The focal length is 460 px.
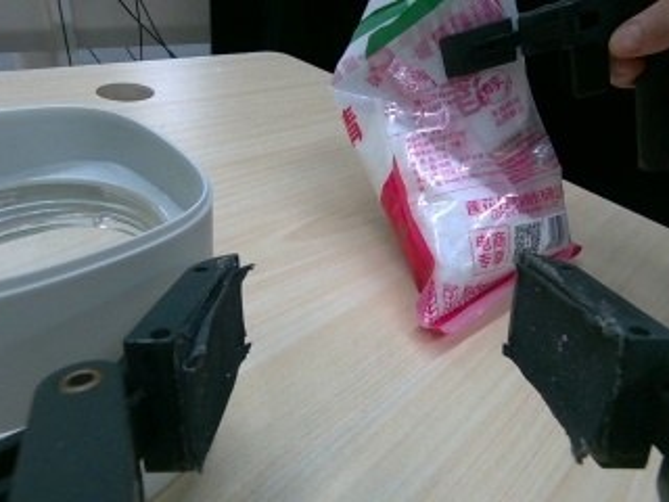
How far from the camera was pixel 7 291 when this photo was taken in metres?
0.079

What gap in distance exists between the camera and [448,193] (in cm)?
24.7

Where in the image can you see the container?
(34, 241)

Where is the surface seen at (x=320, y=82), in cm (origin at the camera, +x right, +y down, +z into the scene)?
(-1.6, -19.7, 53.2)

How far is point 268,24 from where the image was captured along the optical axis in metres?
1.339

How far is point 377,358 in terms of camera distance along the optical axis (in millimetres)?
212

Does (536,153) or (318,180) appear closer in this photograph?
(536,153)

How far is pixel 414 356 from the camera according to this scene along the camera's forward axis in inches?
8.50

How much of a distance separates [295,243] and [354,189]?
0.279 ft

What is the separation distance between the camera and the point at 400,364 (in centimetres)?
21.1

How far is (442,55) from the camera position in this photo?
0.812 feet

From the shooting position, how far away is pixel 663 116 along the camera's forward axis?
0.237m

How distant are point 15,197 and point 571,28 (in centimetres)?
25.6

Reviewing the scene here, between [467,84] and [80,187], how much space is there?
0.206m

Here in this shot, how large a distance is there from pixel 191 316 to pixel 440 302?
0.172 meters

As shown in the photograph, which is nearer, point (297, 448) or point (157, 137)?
point (157, 137)

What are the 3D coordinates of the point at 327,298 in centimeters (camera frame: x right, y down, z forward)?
(-0.4, 2.5, 23.9)

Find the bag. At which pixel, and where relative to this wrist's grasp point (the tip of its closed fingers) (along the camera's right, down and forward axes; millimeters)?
(465, 178), offset (62, -48, 141)

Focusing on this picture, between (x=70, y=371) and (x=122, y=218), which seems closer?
(x=70, y=371)
